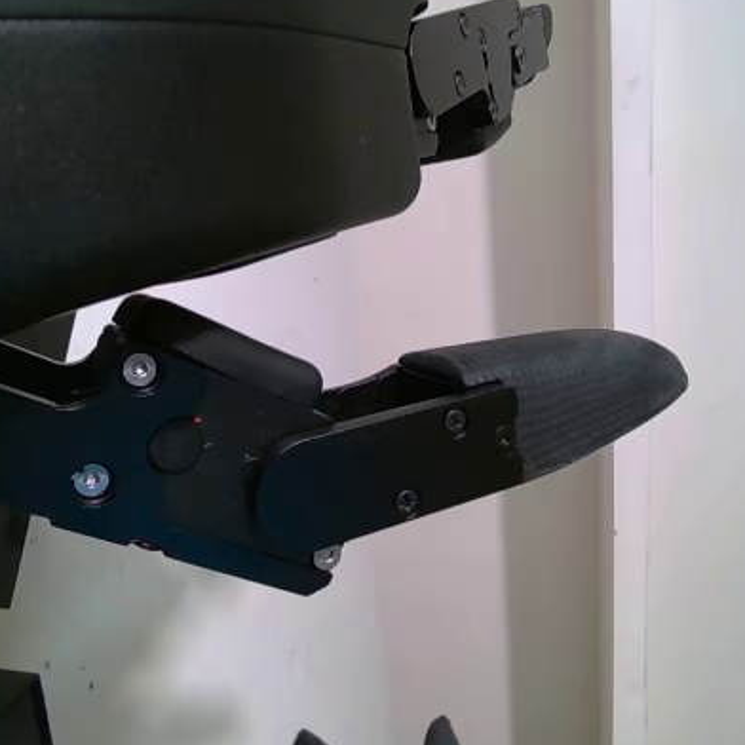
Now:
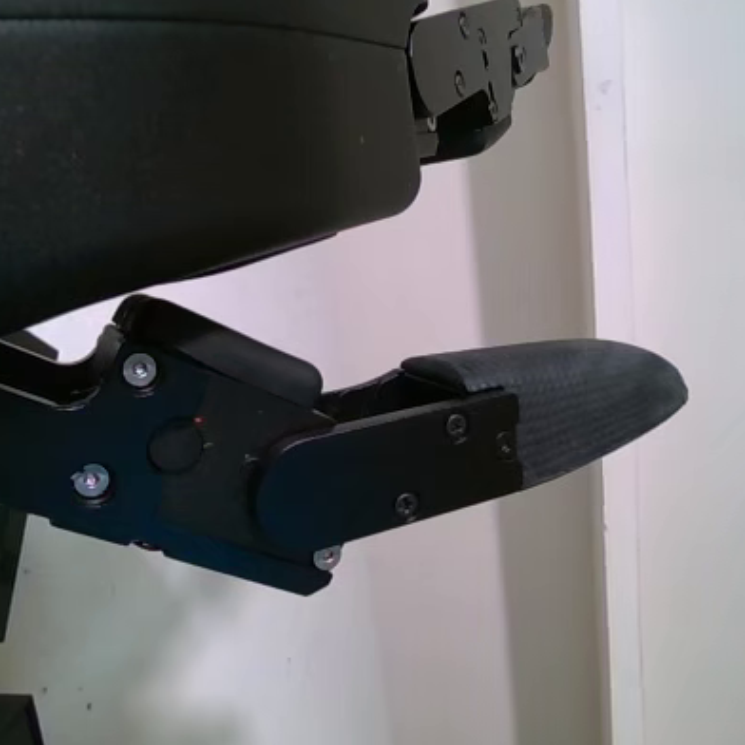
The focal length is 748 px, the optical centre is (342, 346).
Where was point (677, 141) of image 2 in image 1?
[703, 144]
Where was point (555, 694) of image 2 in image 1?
[555, 701]
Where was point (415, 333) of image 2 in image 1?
[428, 329]
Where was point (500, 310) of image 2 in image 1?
[515, 309]
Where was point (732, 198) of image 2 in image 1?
out of view
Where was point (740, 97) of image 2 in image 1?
out of view
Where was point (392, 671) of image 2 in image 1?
[390, 671]
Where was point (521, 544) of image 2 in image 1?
[526, 547]
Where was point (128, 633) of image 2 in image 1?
[132, 613]
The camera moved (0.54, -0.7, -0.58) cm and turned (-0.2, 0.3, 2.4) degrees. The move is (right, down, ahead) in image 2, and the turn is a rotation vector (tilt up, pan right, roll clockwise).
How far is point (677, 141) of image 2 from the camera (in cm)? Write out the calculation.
Same point in image 1: (703, 144)
Lens distortion: small
Without the rotation = (703, 144) rotated by (0.2, -0.3, -2.4) degrees = (690, 127)
Parallax in y = 127 - 141 = -14 px
Pixels from centre = 127 - 346 = -219 px
Depth = (focal length * move down - pixels from centre * move ahead) / parallax = (748 * (-0.7) - (-219) * (-0.58)) / (-14) = (-523.6 - 127.02) / (-14) = -650.62 / (-14) = 46.5 cm
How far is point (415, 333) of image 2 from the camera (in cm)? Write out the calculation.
Same point in image 1: (428, 329)
Lens distortion: small
Without the rotation = (428, 329) rotated by (0.2, -0.3, -2.4) degrees = (423, 323)
Parallax in y = 323 - 333 = -10 px
Pixels from centre = 323 - 346 = -23 px
Depth = (focal length * move down - pixels from centre * move ahead) / parallax = (748 * (-0.7) - (-23) * (-0.58)) / (-10) = (-523.6 - 13.34) / (-10) = -536.94 / (-10) = 53.7 cm
